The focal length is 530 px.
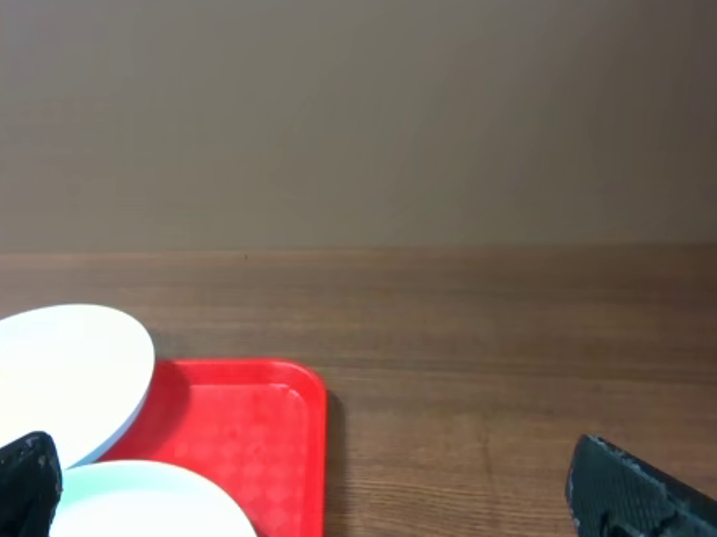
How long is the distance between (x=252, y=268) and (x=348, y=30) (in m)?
0.264

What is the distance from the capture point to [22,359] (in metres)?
0.395

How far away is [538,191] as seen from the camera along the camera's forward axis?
58.6 centimetres

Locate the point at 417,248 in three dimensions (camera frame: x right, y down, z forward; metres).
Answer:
(0.065, -0.022, 0.608)

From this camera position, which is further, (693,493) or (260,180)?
(260,180)

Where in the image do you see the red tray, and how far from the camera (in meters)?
(270,413), 0.365 meters

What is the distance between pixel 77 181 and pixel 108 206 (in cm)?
4.5

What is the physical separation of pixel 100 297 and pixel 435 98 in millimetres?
401

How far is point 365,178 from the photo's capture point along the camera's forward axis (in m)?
0.587

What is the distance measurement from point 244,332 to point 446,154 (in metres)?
0.284

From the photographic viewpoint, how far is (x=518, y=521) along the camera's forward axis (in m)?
0.293

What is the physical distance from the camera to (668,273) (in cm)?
53.9

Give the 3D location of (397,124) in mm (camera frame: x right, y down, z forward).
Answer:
(40, -150, 558)

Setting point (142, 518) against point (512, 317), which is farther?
point (512, 317)

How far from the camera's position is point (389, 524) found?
0.290 meters

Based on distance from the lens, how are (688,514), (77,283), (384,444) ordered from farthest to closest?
(77,283) > (384,444) > (688,514)

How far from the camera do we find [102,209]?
616mm

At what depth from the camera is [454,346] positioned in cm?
43.9
